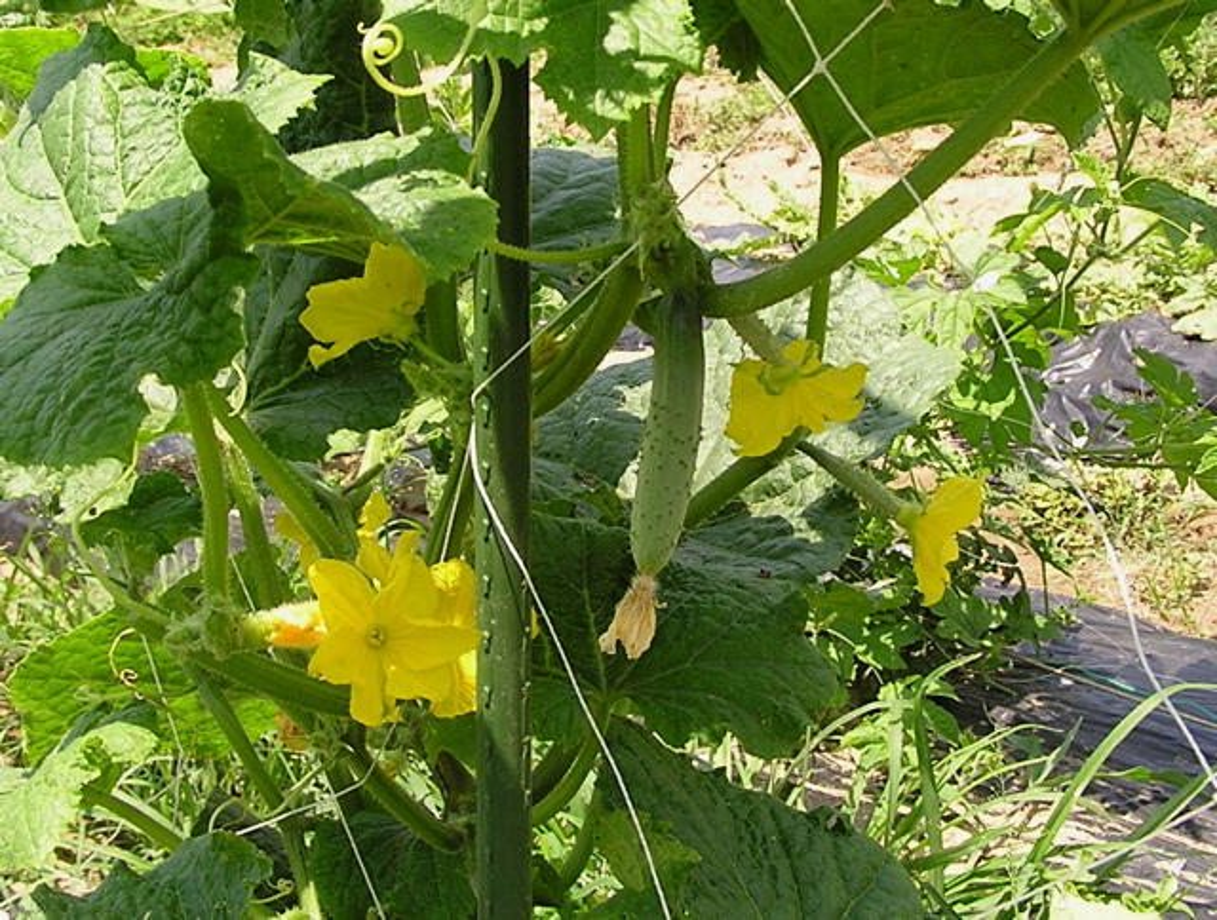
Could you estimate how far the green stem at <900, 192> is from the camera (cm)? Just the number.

64.0

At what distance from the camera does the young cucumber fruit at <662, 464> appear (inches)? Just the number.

26.7

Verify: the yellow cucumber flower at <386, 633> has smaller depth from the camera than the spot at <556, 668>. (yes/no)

Yes

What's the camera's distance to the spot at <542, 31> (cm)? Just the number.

60.3

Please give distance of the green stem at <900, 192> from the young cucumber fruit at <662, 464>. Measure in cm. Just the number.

11.5

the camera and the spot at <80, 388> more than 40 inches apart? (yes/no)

No

